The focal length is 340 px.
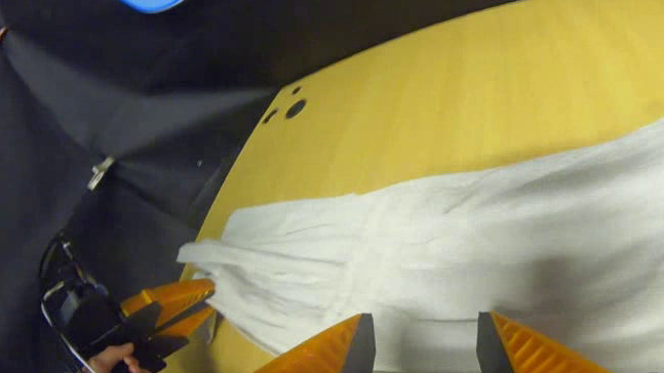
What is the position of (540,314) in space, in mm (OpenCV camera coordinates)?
(123, 93, 160)

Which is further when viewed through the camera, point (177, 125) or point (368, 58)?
point (177, 125)

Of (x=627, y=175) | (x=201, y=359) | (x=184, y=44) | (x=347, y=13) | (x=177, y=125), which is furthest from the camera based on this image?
(x=177, y=125)

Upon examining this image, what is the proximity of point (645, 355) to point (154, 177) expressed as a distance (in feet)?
3.706

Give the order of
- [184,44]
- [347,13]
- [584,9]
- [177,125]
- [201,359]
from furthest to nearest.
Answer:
1. [177,125]
2. [184,44]
3. [347,13]
4. [201,359]
5. [584,9]

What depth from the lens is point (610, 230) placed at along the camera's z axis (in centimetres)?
15.2

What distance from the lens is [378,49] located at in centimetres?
62.0

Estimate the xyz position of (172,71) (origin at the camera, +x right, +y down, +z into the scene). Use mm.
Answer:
(-407, -302, 692)

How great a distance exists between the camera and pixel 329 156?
478 millimetres

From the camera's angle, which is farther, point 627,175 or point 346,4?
point 346,4

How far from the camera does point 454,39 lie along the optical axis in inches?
17.74

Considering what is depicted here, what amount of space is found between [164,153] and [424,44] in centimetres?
80.7

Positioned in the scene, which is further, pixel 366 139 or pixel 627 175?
pixel 366 139

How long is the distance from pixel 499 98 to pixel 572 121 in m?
0.097

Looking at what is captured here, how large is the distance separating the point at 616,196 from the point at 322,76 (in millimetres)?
688

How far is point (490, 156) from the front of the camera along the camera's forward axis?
28.3 cm

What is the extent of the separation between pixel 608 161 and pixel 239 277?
0.412 m

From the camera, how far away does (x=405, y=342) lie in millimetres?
211

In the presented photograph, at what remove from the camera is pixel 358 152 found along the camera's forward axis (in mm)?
433

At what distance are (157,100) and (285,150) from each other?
50.9 cm

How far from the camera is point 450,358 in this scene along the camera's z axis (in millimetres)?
182

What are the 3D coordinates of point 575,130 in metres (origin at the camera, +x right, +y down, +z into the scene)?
(0.212, -0.058, 0.230)

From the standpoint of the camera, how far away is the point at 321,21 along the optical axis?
1.770 ft
